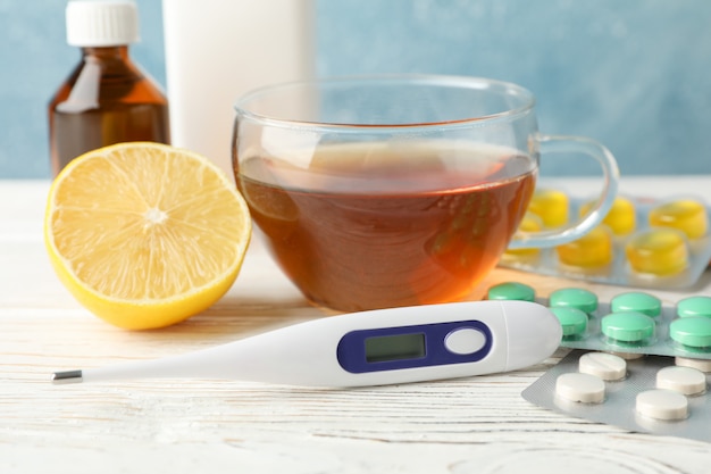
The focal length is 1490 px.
Distance from the yellow pill at (x=658, y=251) to the digital thermometer at (x=369, y=348)?
(A) 4.7 in (B) 9.9 in

(A) 4.7 in

Find the distance between the yellow pill at (x=658, y=251) and the camera.
(A) 10.2 in (B) 17.7 in

(B) 17.7 in

does the camera sit more than 30 in from point (x=341, y=366)
(A) Yes (B) No

(B) No

Find the distance between the glass teacup and the camera.
(A) 15.9 in (B) 3.5 in (C) 7.5 in

(A) 15.9 in

As seen in the photo, which lies farther from the camera: the digital thermometer or point (x=590, y=256)?
(A) the digital thermometer (B) point (x=590, y=256)

(B) point (x=590, y=256)

